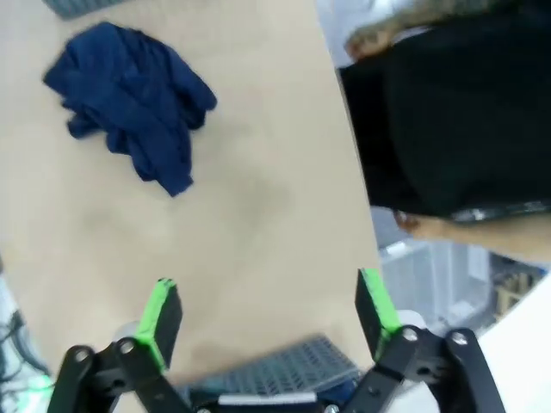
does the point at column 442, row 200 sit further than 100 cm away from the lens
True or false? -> false
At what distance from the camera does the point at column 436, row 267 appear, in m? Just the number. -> 1.561
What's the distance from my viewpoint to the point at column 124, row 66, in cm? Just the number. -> 29.0
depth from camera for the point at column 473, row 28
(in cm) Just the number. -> 34.3
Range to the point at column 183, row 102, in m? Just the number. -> 0.360
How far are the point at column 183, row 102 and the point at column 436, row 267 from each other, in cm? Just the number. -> 161.9
